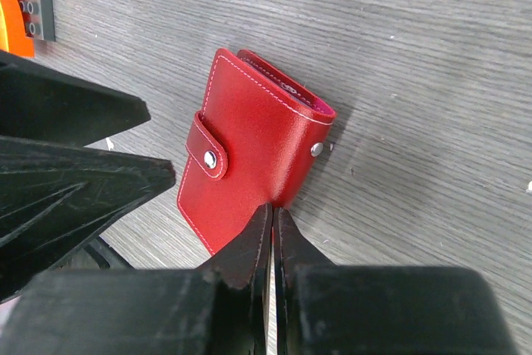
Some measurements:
So how long's the red card holder located at <261, 123> in cm? Leave out the unit.
Answer: 10.7
